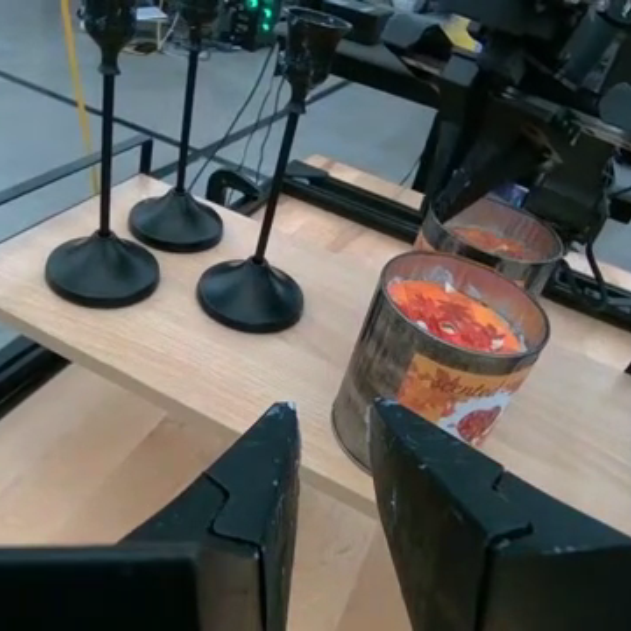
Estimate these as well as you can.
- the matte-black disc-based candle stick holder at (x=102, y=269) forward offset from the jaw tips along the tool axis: 23 cm
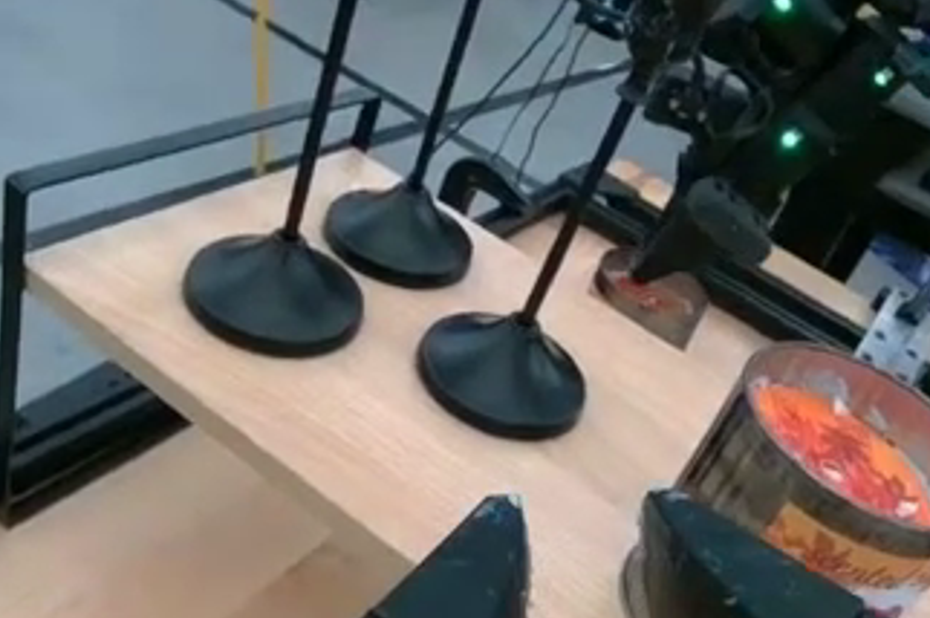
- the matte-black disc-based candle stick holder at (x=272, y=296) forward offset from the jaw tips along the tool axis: 23 cm
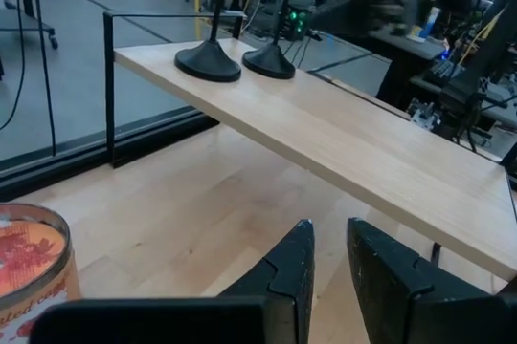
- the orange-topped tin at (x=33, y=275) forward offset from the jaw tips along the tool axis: 6 cm
